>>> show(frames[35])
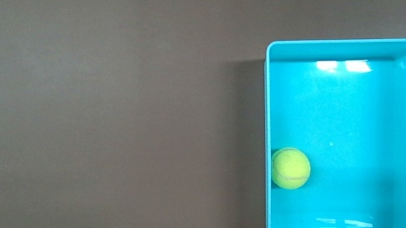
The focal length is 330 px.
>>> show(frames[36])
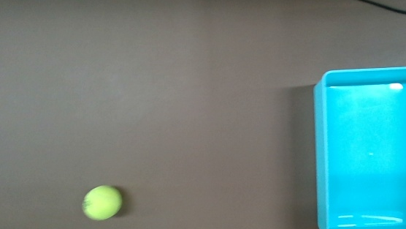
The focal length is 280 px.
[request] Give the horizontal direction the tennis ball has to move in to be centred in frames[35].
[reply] Left
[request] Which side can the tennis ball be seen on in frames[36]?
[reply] Left
